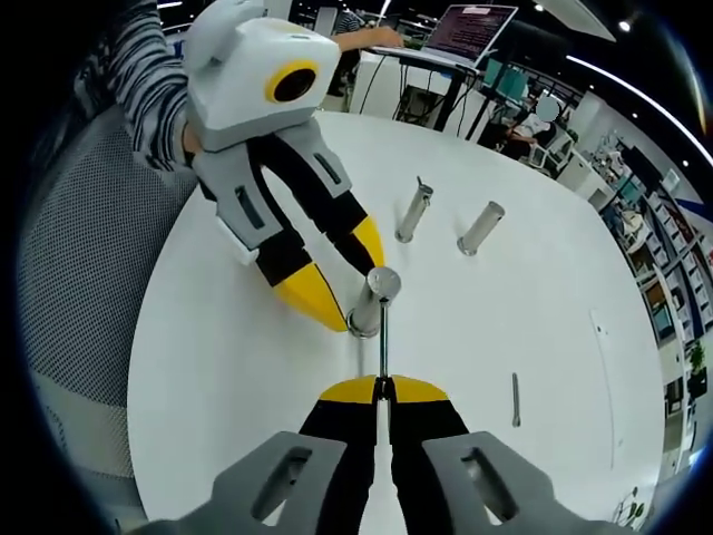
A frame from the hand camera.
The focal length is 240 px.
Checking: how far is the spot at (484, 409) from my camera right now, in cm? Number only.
15.6
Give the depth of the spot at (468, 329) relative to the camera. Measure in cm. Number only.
19.5
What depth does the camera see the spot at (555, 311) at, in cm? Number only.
23.5
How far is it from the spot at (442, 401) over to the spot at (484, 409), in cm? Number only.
11.8
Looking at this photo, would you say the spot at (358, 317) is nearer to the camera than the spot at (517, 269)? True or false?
True.
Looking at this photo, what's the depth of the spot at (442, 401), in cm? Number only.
8.0
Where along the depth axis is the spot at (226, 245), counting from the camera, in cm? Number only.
18.8
